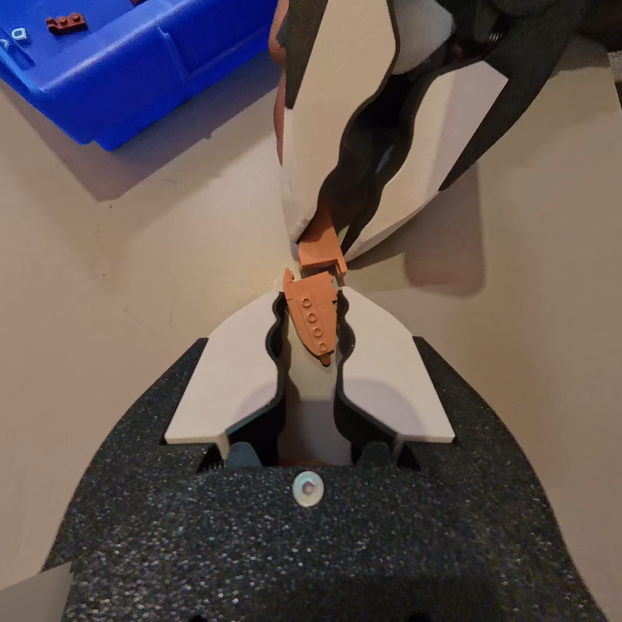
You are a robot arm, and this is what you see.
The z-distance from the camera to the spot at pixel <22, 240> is 14.8 cm.
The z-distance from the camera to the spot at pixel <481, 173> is 16.8 cm.
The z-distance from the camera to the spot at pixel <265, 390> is 7.4 cm.
